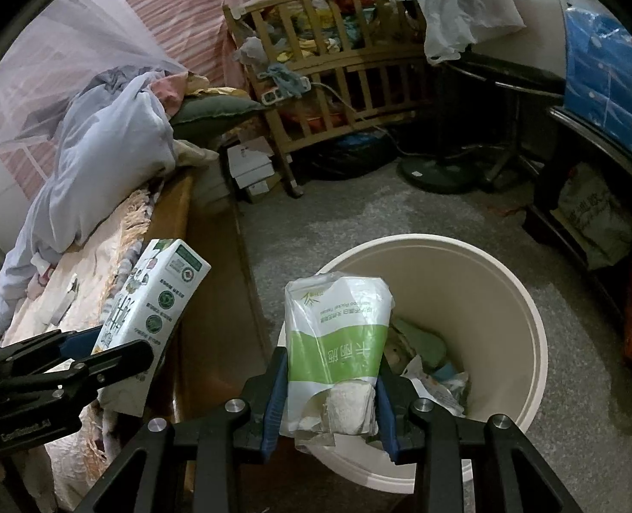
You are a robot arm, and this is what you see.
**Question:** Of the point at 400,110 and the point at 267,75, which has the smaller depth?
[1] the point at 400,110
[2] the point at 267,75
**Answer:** 2

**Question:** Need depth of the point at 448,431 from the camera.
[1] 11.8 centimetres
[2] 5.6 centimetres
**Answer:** 2

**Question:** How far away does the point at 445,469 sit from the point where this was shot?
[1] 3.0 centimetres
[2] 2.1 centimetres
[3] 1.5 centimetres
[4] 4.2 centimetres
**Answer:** 4

